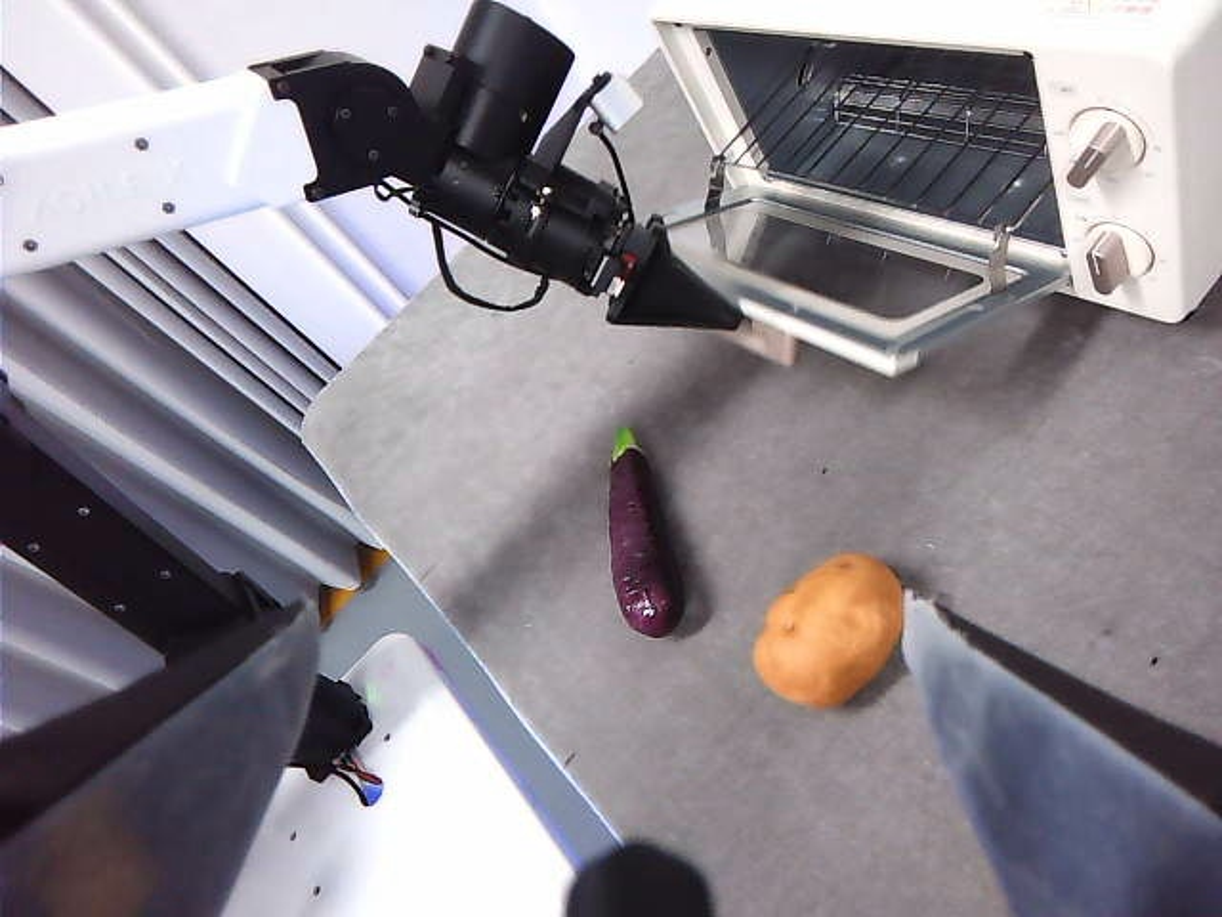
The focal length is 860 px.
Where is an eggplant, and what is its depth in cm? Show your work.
Position in the image: (640, 545)
Opposite edges: (609, 539), (667, 529)
Size in pixels = √((667 - 609)² + (539 - 529)²) = 59 px
True size ≈ 4.0 cm
Distance from the camera = focal length × true size / size in pixels = 860 × 4.0 / 59 = 58.3 cm
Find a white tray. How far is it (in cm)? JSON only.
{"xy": [449, 812], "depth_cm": 55.9}
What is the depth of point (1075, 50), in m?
0.38
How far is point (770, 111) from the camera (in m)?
0.66
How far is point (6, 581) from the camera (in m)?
1.46
